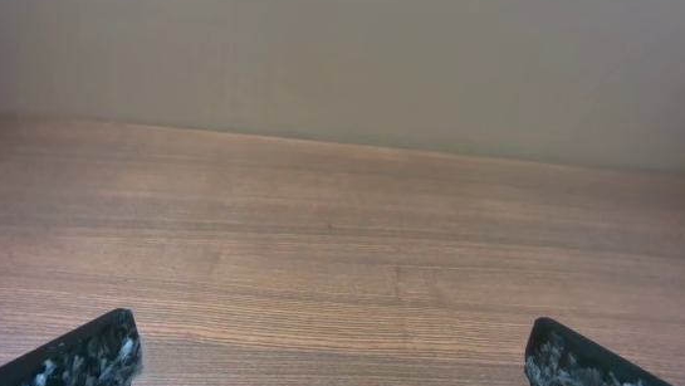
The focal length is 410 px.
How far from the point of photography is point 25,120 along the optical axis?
0.57 m

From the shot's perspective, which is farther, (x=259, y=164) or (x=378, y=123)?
(x=378, y=123)

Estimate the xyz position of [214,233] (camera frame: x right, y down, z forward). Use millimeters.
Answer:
(-127, 40, 402)

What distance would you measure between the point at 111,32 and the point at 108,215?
0.29 metres

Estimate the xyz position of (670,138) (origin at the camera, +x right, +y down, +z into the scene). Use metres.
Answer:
(0.529, -0.087, 0.655)

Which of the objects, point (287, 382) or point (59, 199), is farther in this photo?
point (59, 199)

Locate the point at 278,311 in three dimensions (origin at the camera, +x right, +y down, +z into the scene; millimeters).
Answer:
(-51, 94, 326)

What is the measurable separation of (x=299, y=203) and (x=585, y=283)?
0.30 metres

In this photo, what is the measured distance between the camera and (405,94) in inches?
23.89

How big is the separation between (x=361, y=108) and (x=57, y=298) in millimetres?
446

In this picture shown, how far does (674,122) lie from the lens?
641 mm

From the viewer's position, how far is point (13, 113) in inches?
22.97

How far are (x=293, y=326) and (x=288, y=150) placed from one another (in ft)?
1.04

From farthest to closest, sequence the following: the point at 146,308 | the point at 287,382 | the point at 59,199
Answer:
the point at 59,199 → the point at 146,308 → the point at 287,382

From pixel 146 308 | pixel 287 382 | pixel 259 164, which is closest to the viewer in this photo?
pixel 287 382

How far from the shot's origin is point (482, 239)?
0.44 meters

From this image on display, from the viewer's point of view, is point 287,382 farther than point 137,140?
No

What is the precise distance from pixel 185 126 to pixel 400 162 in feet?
1.08

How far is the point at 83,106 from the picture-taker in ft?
1.96

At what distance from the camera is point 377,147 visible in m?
0.62

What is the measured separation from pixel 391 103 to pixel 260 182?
24.2 centimetres

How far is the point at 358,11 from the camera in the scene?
0.55m

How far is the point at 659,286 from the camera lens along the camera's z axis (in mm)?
410
